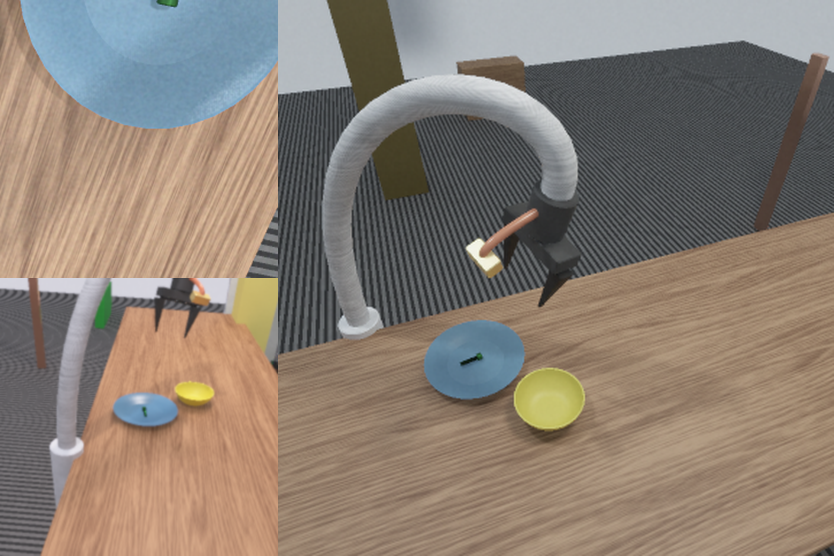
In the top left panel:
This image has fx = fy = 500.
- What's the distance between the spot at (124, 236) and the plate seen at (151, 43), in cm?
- 16.4 cm
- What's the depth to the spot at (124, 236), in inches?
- 16.8 in
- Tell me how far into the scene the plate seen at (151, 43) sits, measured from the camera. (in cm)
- 37.3 cm
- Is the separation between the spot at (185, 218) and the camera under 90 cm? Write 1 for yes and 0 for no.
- 1
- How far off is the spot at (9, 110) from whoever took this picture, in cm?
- 36.2 cm
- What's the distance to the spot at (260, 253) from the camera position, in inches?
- 55.3 in
